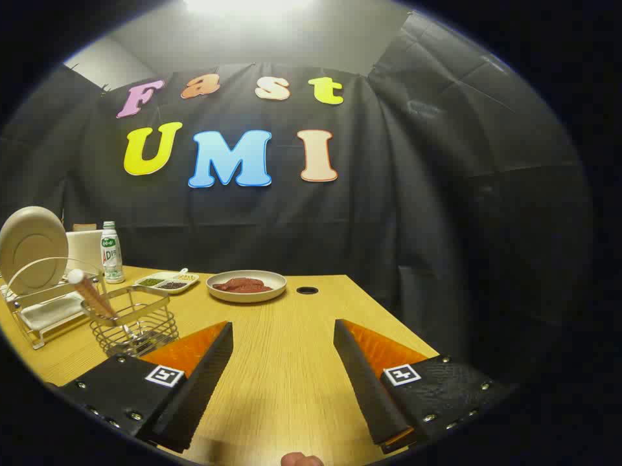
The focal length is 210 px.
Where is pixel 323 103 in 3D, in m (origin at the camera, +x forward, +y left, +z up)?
(0.909, -0.087, 0.771)

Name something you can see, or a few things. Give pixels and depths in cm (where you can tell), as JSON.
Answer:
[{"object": "plate", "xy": [32, 248]}, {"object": "dish rack", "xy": [43, 310]}, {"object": "bench", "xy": [282, 388], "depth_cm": 15.8}]

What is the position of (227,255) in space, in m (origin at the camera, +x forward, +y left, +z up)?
(0.791, 0.328, -0.100)

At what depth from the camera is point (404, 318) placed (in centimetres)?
73.6

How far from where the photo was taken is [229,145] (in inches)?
31.12

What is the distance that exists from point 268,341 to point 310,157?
0.825 m

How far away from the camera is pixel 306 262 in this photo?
0.865 metres

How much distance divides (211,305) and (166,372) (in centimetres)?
37.5

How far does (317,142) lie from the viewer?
0.880 m

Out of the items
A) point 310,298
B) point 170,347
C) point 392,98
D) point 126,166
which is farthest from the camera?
point 392,98

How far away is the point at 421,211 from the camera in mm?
747

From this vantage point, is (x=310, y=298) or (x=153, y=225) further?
(x=153, y=225)

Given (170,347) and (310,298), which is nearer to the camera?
(170,347)

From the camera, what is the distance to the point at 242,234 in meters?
0.808

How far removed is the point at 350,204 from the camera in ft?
2.929

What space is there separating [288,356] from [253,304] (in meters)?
0.206

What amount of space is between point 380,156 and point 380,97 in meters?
0.455

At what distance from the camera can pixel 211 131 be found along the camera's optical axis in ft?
2.518
